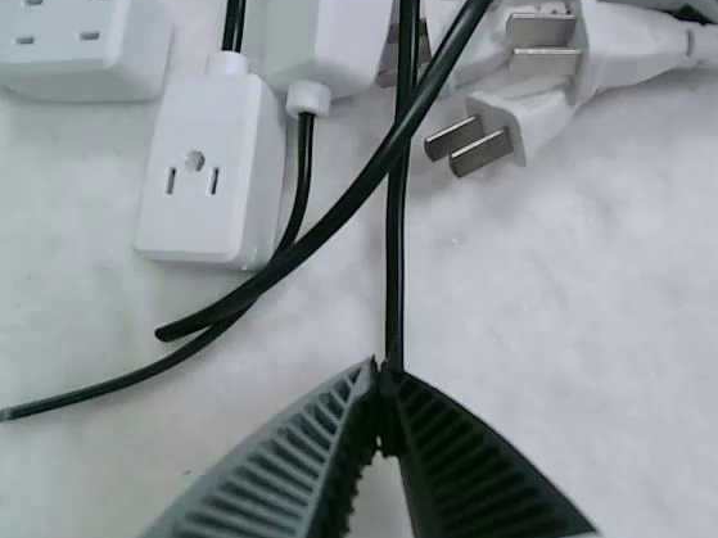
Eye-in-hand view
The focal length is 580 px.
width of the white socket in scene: 29 millimetres
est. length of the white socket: 49 millimetres
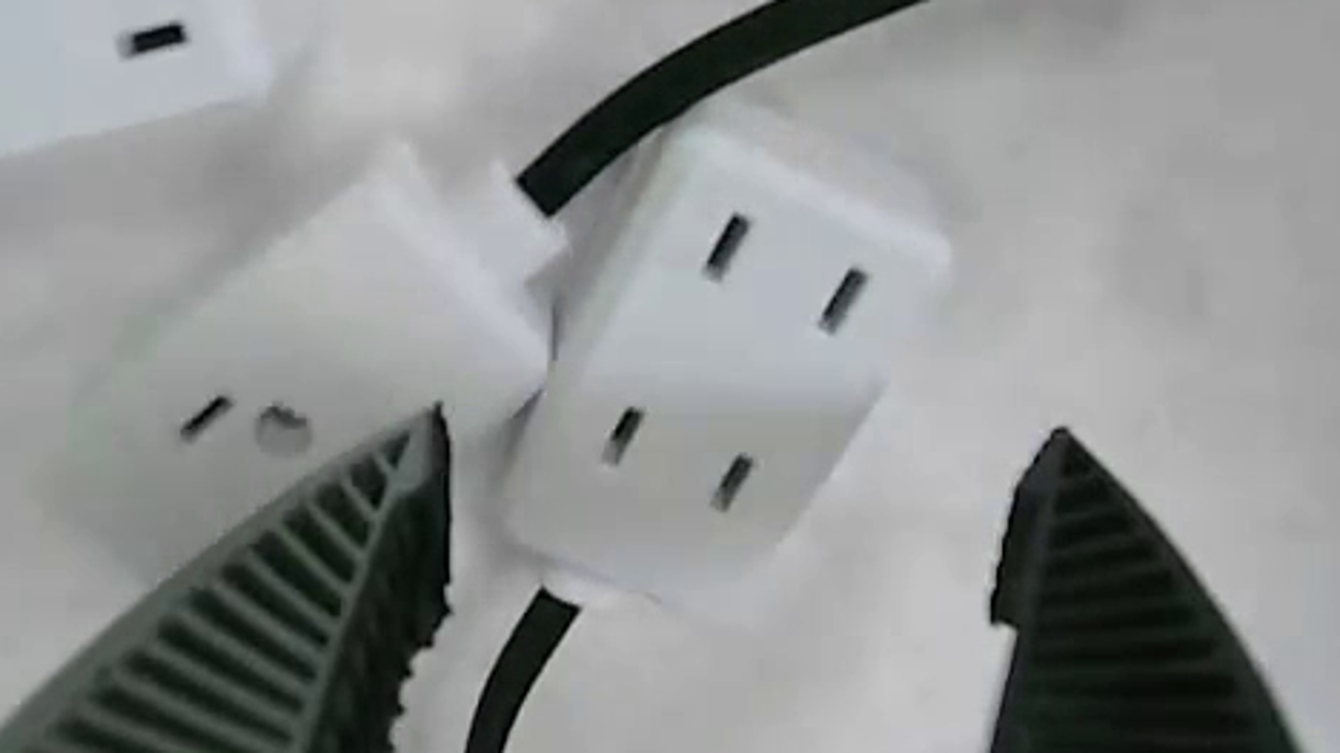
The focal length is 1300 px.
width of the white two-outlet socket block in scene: 31 millimetres
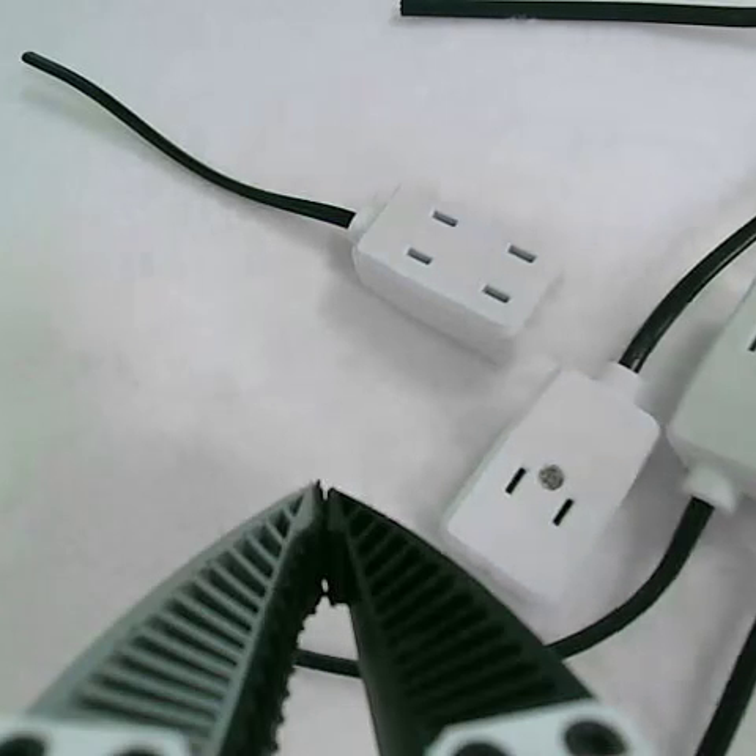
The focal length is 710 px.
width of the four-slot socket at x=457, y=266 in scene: 25 millimetres
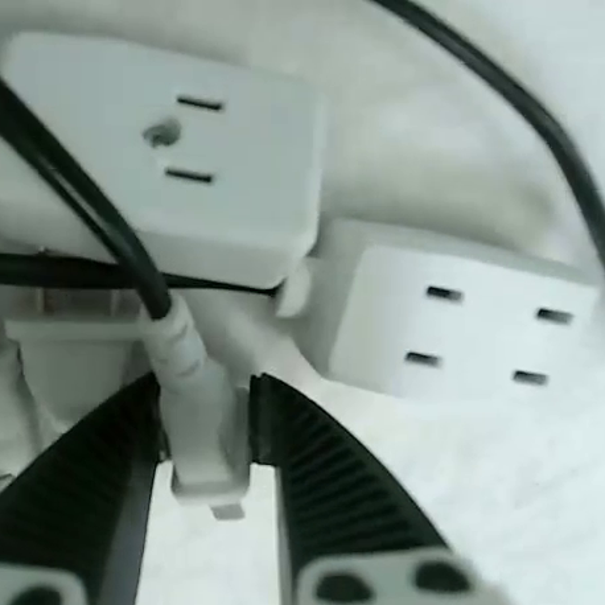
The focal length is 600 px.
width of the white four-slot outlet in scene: 29 millimetres
